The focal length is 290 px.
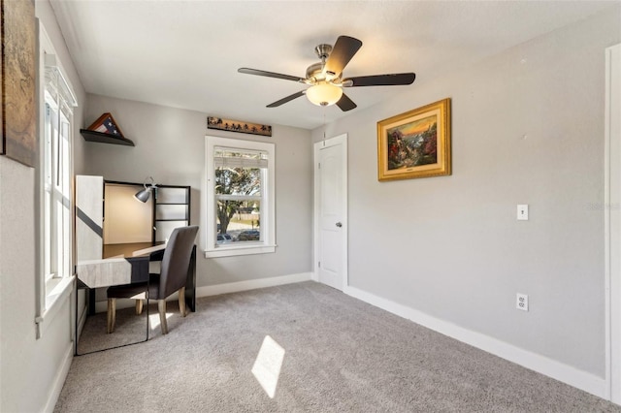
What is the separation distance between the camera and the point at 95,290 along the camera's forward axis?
3229 millimetres

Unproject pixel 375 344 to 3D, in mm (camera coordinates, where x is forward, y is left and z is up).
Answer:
(2537, -555, -1190)

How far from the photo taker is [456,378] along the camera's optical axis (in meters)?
2.04

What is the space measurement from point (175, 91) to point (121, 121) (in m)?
0.79

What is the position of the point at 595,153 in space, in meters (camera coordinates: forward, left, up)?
(1.90, -1.83, 0.34)

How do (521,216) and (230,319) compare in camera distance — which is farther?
(230,319)

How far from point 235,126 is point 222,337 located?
8.96 ft

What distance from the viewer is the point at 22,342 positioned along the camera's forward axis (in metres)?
1.31

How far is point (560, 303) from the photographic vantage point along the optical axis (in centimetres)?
205

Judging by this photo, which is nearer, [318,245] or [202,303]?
[202,303]

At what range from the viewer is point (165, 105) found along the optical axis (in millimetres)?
3615

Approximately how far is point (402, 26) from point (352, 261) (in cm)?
273

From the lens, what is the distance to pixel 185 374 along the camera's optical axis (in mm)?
2086

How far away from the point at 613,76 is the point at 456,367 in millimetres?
2179

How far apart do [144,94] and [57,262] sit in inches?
78.1

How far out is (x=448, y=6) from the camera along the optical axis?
6.00 ft

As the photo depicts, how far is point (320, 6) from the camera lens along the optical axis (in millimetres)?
1826

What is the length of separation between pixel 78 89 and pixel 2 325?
247 cm

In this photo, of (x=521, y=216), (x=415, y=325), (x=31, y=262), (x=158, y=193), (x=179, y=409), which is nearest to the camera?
(x=31, y=262)

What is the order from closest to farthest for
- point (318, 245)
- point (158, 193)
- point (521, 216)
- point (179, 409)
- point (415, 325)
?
1. point (179, 409)
2. point (521, 216)
3. point (415, 325)
4. point (158, 193)
5. point (318, 245)

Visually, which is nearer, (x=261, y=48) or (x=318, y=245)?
(x=261, y=48)

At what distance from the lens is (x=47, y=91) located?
5.97 ft

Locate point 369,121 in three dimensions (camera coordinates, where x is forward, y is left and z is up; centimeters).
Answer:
(365, -73, 105)
